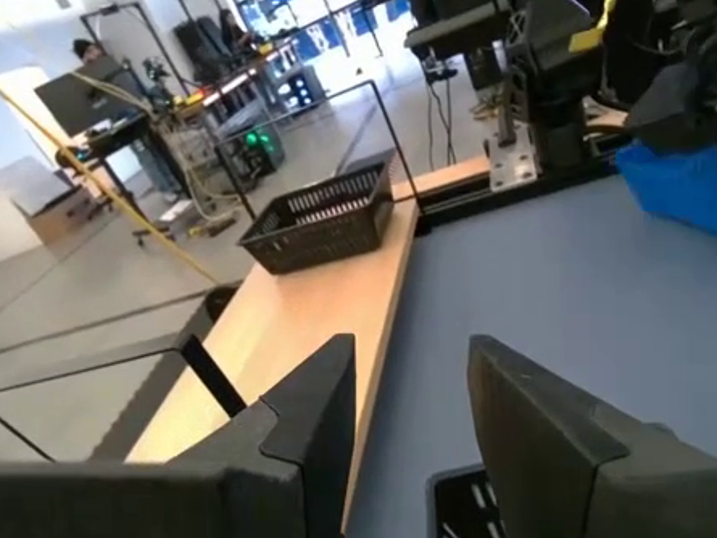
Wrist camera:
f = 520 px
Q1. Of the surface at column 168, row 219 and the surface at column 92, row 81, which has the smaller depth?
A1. The surface at column 92, row 81.

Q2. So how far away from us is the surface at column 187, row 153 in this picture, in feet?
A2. Roughly 13.1 ft.

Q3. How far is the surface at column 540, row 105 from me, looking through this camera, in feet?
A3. Roughly 1.7 ft.

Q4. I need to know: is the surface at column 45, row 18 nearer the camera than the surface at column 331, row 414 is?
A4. No.

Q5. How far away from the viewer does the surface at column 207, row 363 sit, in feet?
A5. Roughly 0.7 ft.

